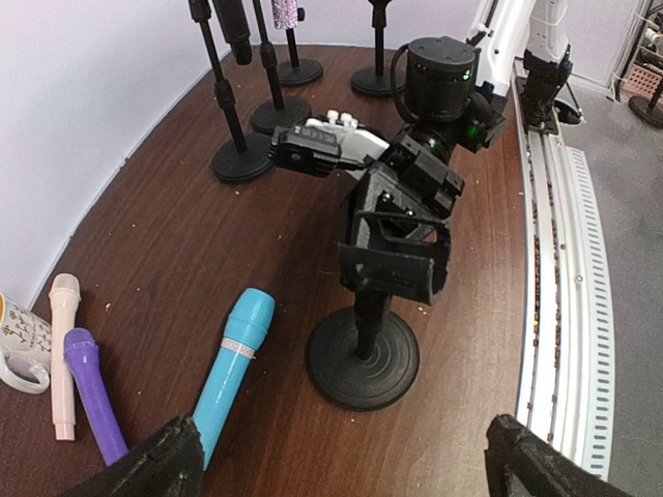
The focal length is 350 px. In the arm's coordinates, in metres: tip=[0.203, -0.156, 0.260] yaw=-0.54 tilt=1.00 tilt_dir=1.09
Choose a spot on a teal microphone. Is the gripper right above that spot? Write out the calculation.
Teal microphone: pixel (250, 320)
Going straight down, the gripper lands at: (366, 451)
Offset right in the picture ≈ -0.116 m
Offset up in the picture ≈ 0.126 m
Picture right, in the arm's axes = (cos(yaw), sin(yaw)) = (cos(-0.54), sin(-0.54)) = (0.858, -0.514)
Picture up, in the arm's axes = (-sin(yaw), cos(yaw)) = (0.514, 0.858)
Move = offset right × picture right + offset up × picture up = -0.116 × (0.858, -0.514) + 0.126 × (0.514, 0.858) = (-0.035, 0.168) m
Goal = tip + move = (0.203, -0.156) + (-0.035, 0.168) = (0.168, 0.012) m
Distance to move = √((-0.035)² + 0.168²) = 0.172 m
Lined up (within 0.02 m)? 0.172 ≥ 0.02, so no
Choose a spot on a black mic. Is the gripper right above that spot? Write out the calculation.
Black mic: pixel (231, 15)
Going straight down, the gripper lands at: (366, 451)
Offset right in the picture ≈ -0.130 m
Offset up in the picture ≈ 0.396 m
Picture right, in the arm's axes = (cos(yaw), sin(yaw)) = (cos(-0.54), sin(-0.54)) = (0.858, -0.514)
Picture up, in the arm's axes = (-sin(yaw), cos(yaw)) = (0.514, 0.858)
Move = offset right × picture right + offset up × picture up = -0.130 × (0.858, -0.514) + 0.396 × (0.514, 0.858) = (0.092, 0.407) m
Goal = tip + move = (0.203, -0.156) + (0.092, 0.407) = (0.295, 0.251) m
Distance to move = √(0.092² + 0.407²) = 0.417 m
Lined up (within 0.02 m)? 0.417 ≥ 0.02, so no
